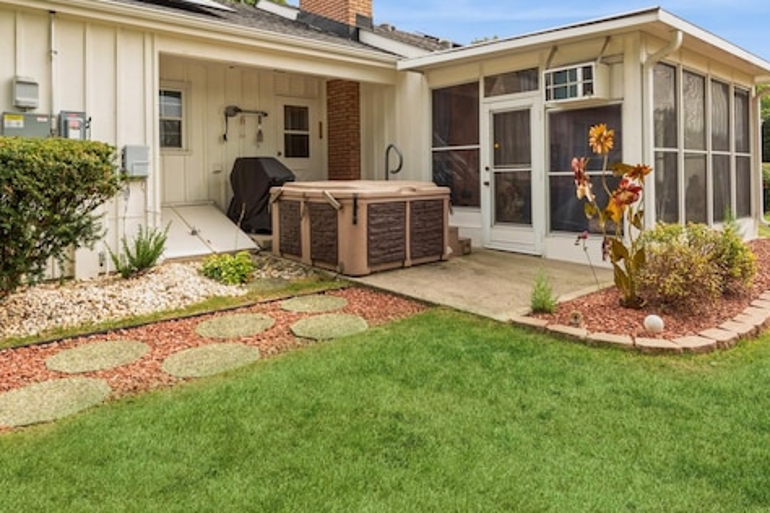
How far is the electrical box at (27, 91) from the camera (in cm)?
485.2
